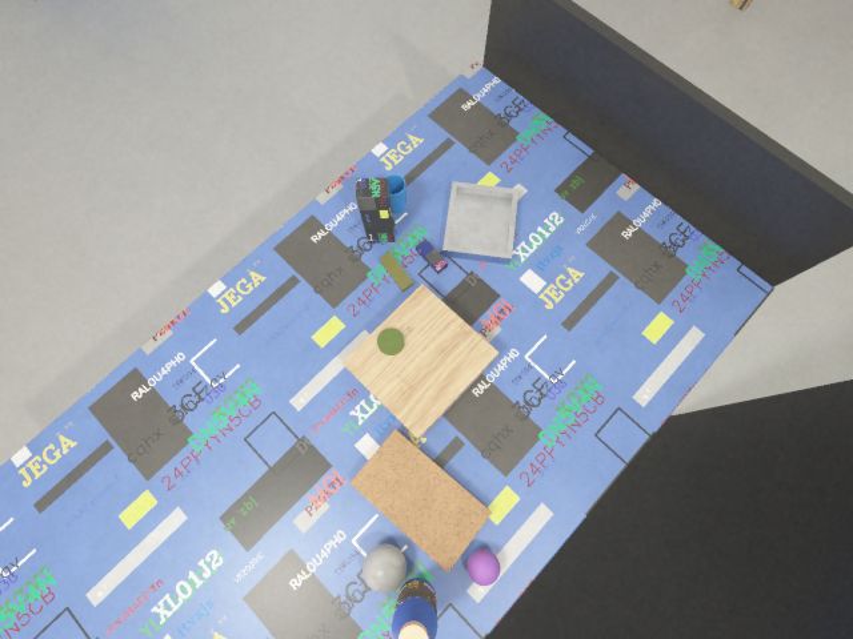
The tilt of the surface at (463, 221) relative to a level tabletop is 0°.
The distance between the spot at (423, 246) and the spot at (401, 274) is 6 cm.
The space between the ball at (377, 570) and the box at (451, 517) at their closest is 2 cm.
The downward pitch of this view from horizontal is 73°.
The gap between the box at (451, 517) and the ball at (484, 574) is 1 cm.
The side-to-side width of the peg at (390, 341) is 4 cm.
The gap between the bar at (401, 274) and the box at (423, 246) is 4 cm.
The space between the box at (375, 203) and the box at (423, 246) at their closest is 4 cm.
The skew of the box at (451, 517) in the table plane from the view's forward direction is 49°.
